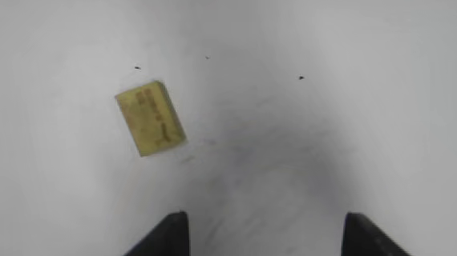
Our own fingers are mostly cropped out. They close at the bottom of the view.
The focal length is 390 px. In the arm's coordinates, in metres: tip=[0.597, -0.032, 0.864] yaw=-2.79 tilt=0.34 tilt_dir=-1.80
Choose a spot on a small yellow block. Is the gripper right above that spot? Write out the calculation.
Small yellow block: pixel (148, 112)
Where the gripper would land: (231, 188)
Error right in the image ≈ -0.040 m
Error up in the image ≈ 0.040 m
Image right, in the arm's axes = (cos(yaw), sin(yaw)) = (cos(-2.79), sin(-2.79)) = (-0.939, -0.344)
Image up, in the arm's axes = (-sin(yaw), cos(yaw)) = (0.344, -0.939)
Move = error right * image right + error up * image up = -0.040 * (-0.939, -0.344) + 0.040 * (0.344, -0.939) = (0.051, -0.024) m
Goal = tip + move = (0.597, -0.032) + (0.051, -0.024) = (0.648, -0.056) m
Distance to move = sqrt(0.051^2 + (-0.024)^2) = 0.056 m
Lined up (within 0.02 m)? 0.056 >= 0.02, so no
